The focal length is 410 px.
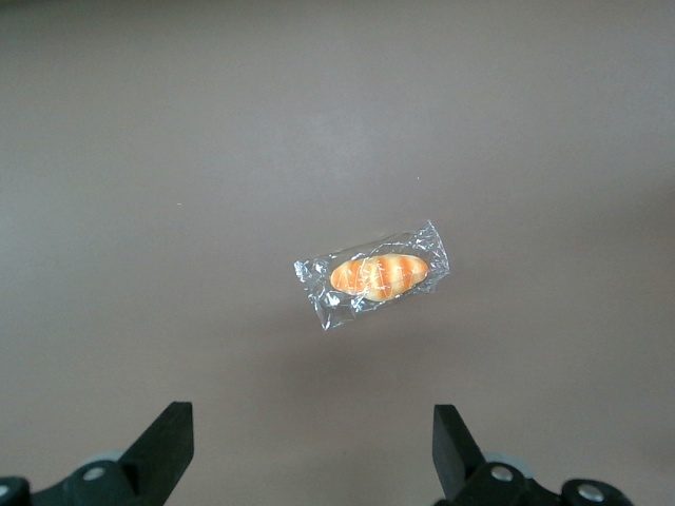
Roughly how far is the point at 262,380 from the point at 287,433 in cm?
9.0

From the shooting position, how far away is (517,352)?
23.34 inches

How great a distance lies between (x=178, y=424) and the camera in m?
0.133

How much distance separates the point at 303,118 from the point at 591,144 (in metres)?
0.398

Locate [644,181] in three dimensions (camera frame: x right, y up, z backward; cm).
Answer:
(42.3, 10.7, -56.5)

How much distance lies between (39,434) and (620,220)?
2.979 feet

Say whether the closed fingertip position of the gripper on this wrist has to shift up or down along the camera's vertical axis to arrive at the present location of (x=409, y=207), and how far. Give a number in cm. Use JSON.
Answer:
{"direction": "up", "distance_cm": 12.4}

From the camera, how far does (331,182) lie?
570 millimetres

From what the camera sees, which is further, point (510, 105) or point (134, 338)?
point (134, 338)

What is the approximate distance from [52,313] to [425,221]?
1.831ft

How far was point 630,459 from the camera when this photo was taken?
60.2 cm

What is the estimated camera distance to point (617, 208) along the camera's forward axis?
1.870ft

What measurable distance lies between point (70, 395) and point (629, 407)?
0.829 metres

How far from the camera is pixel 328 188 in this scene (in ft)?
1.874

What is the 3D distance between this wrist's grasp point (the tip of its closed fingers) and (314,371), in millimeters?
447

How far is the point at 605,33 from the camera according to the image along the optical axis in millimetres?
543

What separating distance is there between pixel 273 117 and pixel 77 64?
276 mm

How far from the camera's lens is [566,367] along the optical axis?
1.950 feet

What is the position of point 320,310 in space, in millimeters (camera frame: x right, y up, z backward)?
(-29, -74, -583)

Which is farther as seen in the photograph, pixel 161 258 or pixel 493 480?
pixel 161 258

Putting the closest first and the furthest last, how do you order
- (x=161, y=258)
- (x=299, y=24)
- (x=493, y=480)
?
(x=493, y=480) → (x=299, y=24) → (x=161, y=258)

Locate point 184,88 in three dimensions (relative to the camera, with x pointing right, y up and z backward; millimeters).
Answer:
(-214, 234, -557)

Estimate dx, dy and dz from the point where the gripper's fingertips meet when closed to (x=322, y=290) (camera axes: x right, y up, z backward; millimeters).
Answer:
(-14, 7, -416)

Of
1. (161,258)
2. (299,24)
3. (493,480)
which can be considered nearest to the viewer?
(493,480)

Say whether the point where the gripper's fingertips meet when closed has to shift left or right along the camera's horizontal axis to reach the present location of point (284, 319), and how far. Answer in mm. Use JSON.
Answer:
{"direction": "left", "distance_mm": 69}

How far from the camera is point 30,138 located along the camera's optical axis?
0.566 metres

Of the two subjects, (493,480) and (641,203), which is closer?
(493,480)
